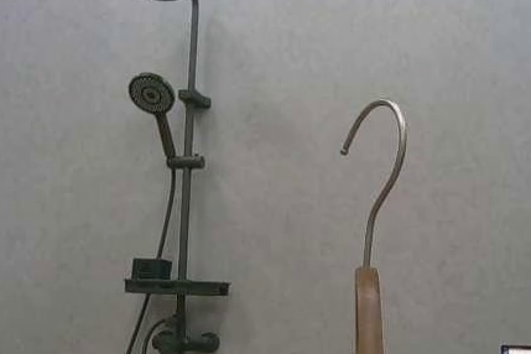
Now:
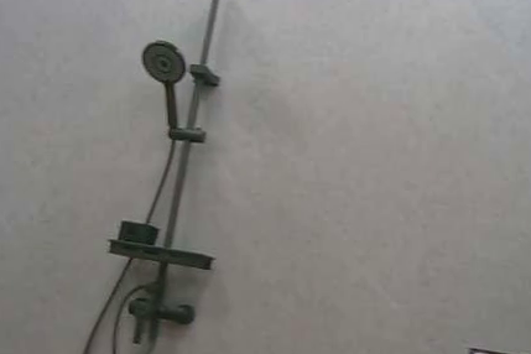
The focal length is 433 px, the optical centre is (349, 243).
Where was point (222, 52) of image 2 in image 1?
[209, 72]
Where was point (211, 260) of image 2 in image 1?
[227, 285]
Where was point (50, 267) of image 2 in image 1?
[72, 312]
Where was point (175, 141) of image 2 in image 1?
[174, 170]
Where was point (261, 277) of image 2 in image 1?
[279, 296]
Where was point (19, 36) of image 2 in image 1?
[11, 87]
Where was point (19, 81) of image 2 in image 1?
[17, 131]
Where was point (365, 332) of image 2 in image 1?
[392, 338]
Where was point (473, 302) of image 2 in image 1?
[499, 294]
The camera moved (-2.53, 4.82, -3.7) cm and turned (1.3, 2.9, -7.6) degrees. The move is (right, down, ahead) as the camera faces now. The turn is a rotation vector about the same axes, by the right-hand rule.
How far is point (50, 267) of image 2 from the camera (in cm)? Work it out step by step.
Same point in image 1: (72, 312)
Lens distortion: too large to triangulate
Estimated depth ≈ 130.3 cm
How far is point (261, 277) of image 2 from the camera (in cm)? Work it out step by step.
Same point in image 1: (279, 296)
Lens distortion: small
Without the rotation = (279, 296) rotated by (-1.3, -2.9, 7.6) degrees = (249, 295)
Shift in y = 295 − 277 = 18 px
Pixels from centre = 295 − 243 = 52 px
Depth = (focal length × move down − pixels from centre × move ahead) ÷ shift = (433 × 4.82 − 52 × (-3.7)) ÷ 18 = (2087.06 − (-192.4)) ÷ 18 = 2279.46 ÷ 18 = 126.6 cm
